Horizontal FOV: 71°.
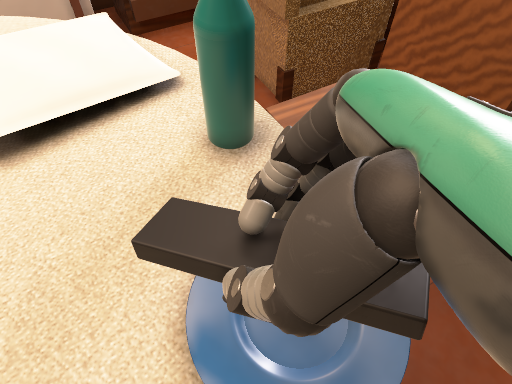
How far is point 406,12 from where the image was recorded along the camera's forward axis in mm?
984

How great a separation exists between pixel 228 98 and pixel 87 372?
0.33 meters

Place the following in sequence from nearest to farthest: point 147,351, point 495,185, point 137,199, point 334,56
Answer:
point 495,185 < point 147,351 < point 137,199 < point 334,56

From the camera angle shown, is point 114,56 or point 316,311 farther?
point 114,56

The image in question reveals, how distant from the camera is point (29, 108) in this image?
50.7 cm

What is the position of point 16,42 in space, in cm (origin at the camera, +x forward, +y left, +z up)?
(61.0, 40.6, 25.3)

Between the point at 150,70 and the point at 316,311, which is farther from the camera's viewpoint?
the point at 150,70

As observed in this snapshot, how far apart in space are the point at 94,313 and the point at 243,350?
0.524 ft

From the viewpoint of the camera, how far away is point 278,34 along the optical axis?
1.58 meters

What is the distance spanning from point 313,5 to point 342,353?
5.085ft

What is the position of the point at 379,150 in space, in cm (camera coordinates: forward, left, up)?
(10.7, -3.7, 1.2)

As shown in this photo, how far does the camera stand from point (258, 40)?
1.76 metres

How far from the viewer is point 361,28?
5.635 feet

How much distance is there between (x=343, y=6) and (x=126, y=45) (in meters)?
1.25

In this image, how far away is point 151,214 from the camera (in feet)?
1.47

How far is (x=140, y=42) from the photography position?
2.318 ft

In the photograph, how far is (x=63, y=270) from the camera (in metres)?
0.40

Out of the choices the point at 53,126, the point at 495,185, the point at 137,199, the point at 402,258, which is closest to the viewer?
the point at 495,185

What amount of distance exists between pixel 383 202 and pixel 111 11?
2.78m

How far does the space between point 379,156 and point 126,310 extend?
0.35 metres

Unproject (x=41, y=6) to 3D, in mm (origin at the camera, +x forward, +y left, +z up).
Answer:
(1626, 970, 839)

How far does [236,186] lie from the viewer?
477 mm

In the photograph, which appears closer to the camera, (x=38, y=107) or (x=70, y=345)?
(x=70, y=345)
